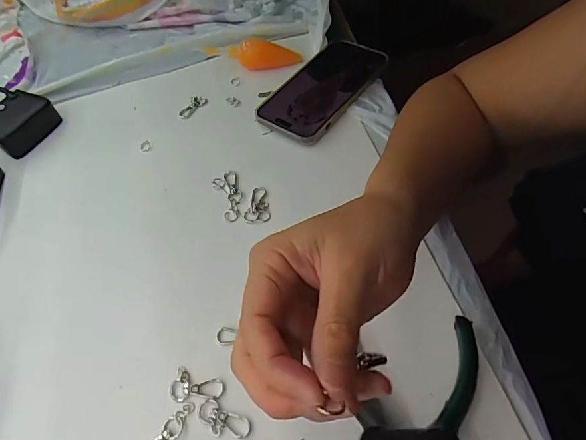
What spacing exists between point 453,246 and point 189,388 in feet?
0.764

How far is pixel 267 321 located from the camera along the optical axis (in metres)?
0.181

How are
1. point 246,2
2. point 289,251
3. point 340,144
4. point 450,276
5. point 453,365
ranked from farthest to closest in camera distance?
point 246,2 > point 340,144 > point 450,276 > point 453,365 > point 289,251

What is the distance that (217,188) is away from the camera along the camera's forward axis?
414 millimetres

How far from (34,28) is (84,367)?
1.881ft

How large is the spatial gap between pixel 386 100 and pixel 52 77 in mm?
461

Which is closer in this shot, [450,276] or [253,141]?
[450,276]

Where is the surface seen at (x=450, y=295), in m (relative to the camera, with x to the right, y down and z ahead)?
(0.118, 0.056, 0.326)

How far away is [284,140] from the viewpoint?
1.406ft

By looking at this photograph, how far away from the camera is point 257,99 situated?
0.477 metres

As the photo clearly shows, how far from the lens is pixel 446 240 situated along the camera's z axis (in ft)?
1.149

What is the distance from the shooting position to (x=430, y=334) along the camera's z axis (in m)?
0.313

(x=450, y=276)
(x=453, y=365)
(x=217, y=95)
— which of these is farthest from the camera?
(x=217, y=95)

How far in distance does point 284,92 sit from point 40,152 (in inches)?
11.83

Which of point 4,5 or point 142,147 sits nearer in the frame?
point 142,147

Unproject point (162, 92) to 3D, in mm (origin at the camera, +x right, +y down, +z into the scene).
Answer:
(-166, -162, 512)

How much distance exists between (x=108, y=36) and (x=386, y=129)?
0.438 meters

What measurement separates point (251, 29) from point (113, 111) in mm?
208

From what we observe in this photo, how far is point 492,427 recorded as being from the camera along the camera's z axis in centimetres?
27.8

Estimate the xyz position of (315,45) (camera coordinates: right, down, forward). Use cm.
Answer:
(2.8, -21.5, 50.6)

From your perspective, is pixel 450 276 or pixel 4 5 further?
pixel 4 5

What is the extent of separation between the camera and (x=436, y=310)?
12.69 inches

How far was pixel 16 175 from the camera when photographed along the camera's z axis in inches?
18.23
